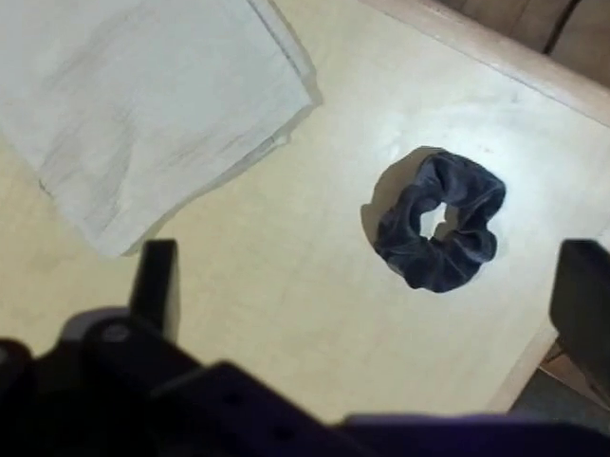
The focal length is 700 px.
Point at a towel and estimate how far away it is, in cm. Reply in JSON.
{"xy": [90, 14], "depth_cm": 45.3}
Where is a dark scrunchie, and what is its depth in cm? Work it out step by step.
Pixel: (436, 263)
Edge pixels: (406, 279), (487, 169)
Size in pixels = √((487 − 406)² + (279 − 169)²) = 137 px
True size ≈ 9.6 cm
Depth = focal length × true size ÷ size in pixels = 700 × 9.6 ÷ 137 = 49.1 cm
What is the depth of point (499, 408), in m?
0.554
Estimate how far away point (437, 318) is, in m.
0.531
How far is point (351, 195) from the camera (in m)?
0.500
